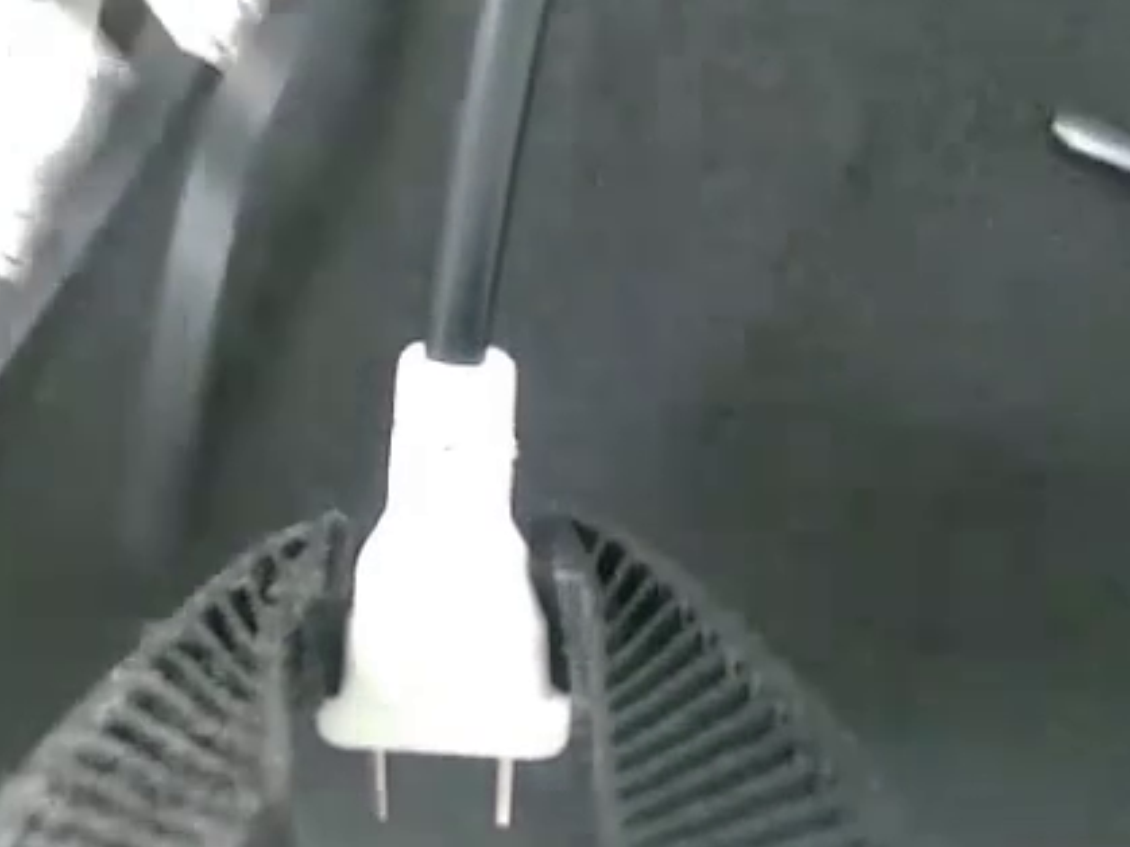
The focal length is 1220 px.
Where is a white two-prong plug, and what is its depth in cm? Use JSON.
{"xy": [449, 673], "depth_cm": 11.5}
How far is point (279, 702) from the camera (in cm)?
9.9
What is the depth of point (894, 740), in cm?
16.2
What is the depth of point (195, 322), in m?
0.177
